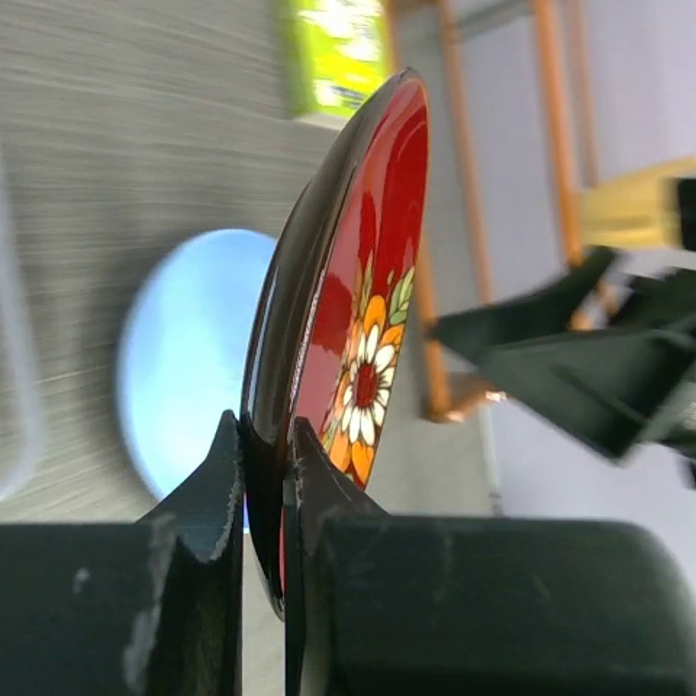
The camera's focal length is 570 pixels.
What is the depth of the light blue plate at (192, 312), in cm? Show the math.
True span ≈ 16.2 cm
Edges: (154, 495), (210, 232)
Span in the image = √((210 - 154)² + (495 - 232)²) = 269 px
Distance = focal length × true span / span in the image = 570 × 16.2 / 269 = 34.3 cm
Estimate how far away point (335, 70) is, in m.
0.479
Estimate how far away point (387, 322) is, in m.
0.221
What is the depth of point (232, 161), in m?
0.413
